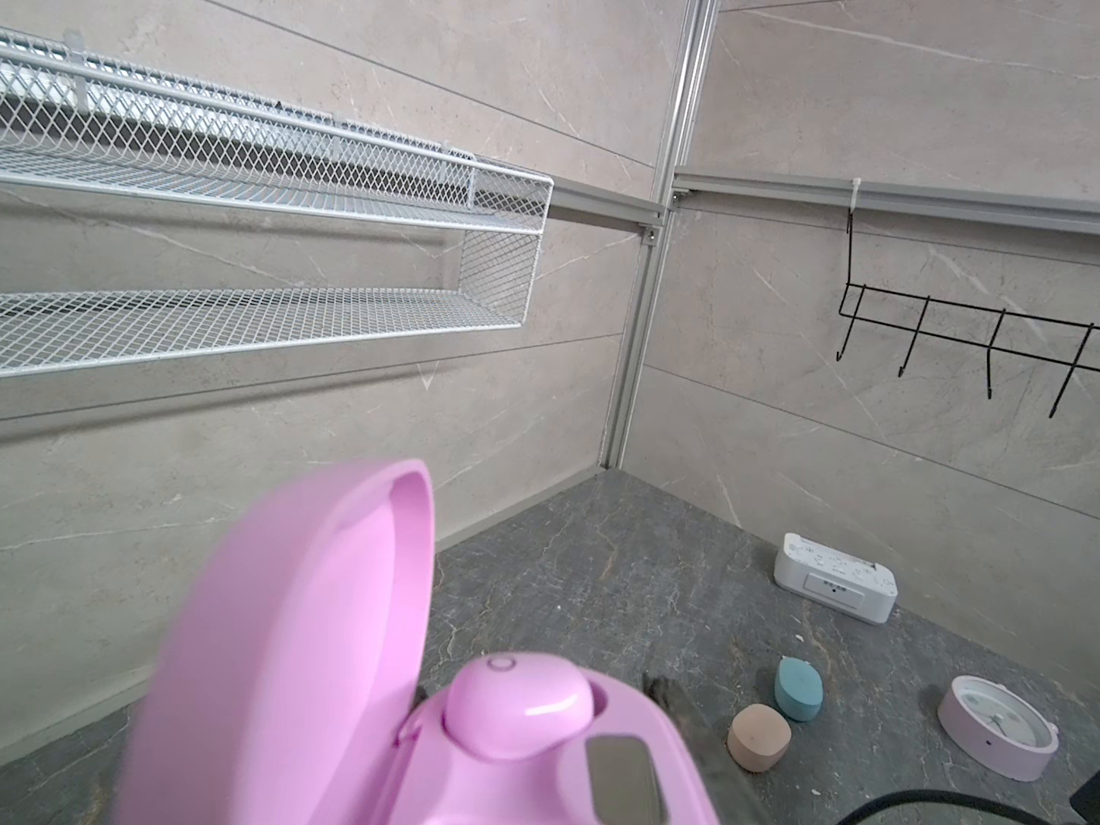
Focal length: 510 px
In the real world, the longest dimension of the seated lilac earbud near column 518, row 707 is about 21 mm.
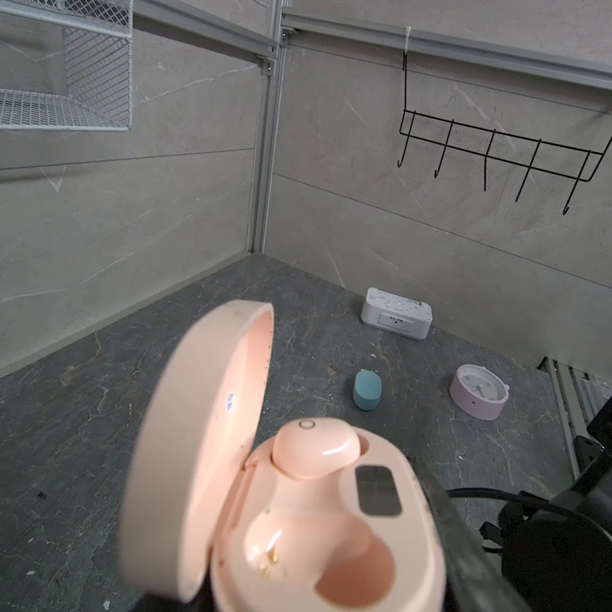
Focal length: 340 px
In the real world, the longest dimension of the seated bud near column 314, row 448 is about 21 mm.
